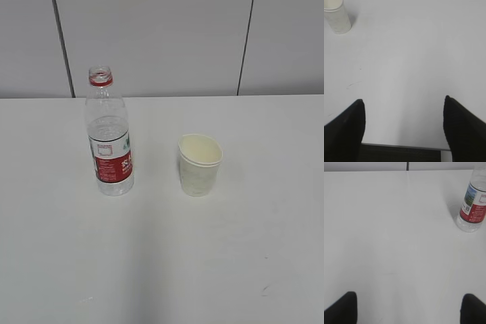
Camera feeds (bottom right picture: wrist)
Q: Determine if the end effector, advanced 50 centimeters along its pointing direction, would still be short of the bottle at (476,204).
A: No
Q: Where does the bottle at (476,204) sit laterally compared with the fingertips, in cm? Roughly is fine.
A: Something like 15 centimeters to the right.
